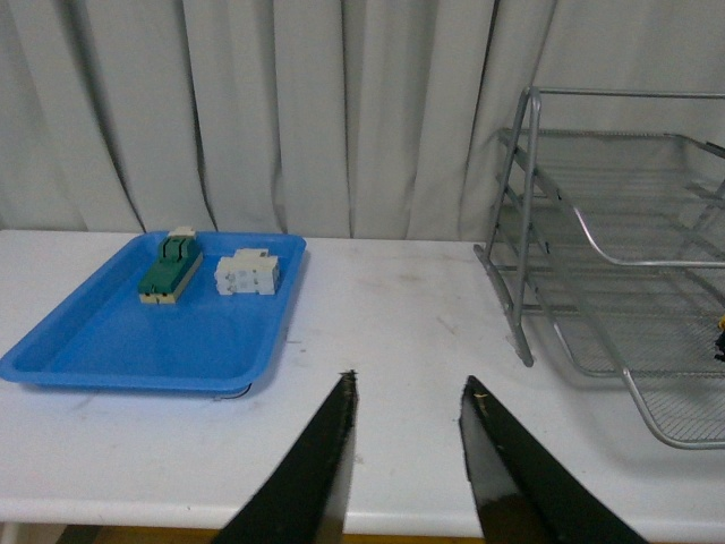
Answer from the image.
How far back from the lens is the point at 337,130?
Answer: approximately 64.5 cm
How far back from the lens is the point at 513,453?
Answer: approximately 7.4 cm
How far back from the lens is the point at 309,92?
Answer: approximately 61.5 cm
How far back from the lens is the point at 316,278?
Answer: approximately 65.4 cm
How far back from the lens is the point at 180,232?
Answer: approximately 67.6 cm
